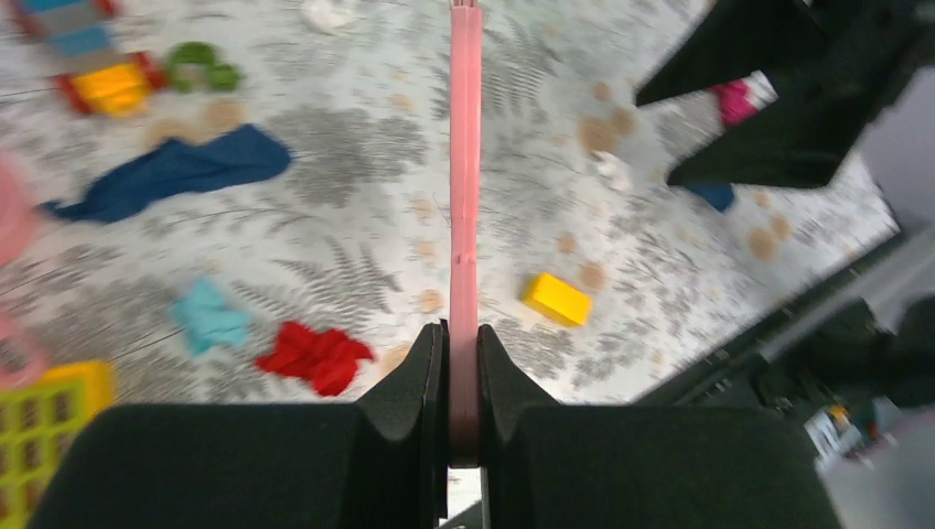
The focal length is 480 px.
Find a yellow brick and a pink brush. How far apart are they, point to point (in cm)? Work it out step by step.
Yellow brick: at (554, 298), depth ≈ 38.9 cm
Pink brush: at (465, 441), depth ≈ 10.9 cm
Offset in the image plane ≈ 7.2 cm
Depth offset = 38.9 - 10.9 = 28.0 cm
Distance = sqrt(offset in the image plane^2 + depth offset^2) = sqrt(7.2^2 + 28.0^2) = 28.9 cm
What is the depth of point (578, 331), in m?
0.419
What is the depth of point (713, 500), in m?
0.030
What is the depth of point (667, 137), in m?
0.502
